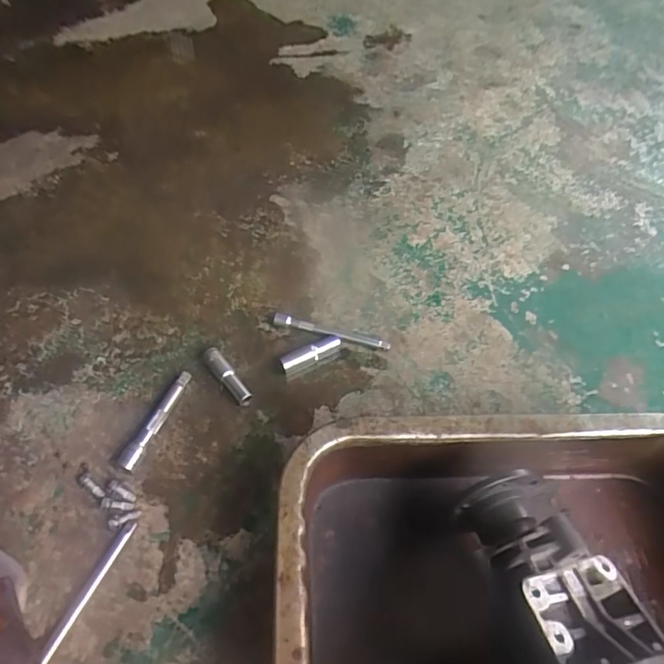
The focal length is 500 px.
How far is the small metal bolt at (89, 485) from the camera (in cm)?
50.9
